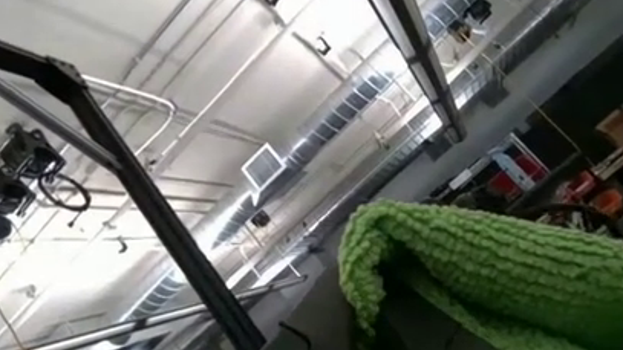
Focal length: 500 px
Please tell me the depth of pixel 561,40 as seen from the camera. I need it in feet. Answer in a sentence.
It's 16 feet away.

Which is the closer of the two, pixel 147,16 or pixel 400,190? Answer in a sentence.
The closer one is pixel 147,16.

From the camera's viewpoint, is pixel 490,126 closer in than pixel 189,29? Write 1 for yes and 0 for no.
0

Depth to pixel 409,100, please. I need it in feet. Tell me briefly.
Looks like 17 feet.

